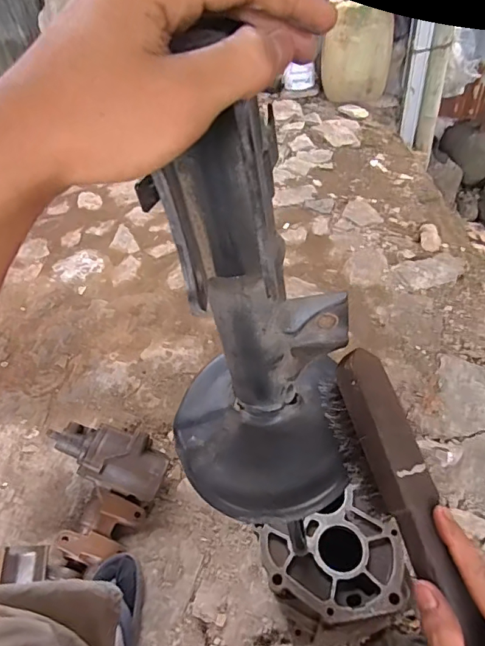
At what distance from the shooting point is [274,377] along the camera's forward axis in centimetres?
35.2

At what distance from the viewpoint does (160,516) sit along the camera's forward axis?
934 mm

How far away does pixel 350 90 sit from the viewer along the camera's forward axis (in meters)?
2.106

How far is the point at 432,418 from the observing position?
101.3 cm

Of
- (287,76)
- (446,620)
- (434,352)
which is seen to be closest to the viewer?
(446,620)

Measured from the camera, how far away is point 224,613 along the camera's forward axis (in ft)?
2.611

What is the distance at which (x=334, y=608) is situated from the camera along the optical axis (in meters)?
0.573

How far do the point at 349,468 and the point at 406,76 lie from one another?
7.174ft

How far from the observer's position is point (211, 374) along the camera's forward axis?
16.65 inches

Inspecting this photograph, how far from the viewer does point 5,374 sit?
1226 mm

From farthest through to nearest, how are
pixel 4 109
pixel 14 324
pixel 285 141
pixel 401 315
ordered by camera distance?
pixel 285 141 → pixel 14 324 → pixel 401 315 → pixel 4 109

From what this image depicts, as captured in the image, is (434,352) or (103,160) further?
(434,352)

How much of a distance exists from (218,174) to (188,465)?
252mm

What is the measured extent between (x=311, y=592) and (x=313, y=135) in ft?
5.942

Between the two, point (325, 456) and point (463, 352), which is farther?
point (463, 352)

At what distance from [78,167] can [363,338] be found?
3.694 ft

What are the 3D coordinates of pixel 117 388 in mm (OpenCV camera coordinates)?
(-305, 161, 1140)

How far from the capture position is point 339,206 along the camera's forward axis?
1.592 meters

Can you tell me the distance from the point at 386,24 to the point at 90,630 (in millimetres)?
2224

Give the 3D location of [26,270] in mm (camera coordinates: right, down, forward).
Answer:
(-702, -170, 1517)

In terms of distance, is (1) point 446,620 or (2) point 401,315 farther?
(2) point 401,315

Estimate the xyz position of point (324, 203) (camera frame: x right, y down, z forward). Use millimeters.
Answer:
(285, -414, 1604)

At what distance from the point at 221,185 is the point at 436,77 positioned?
222.2 centimetres
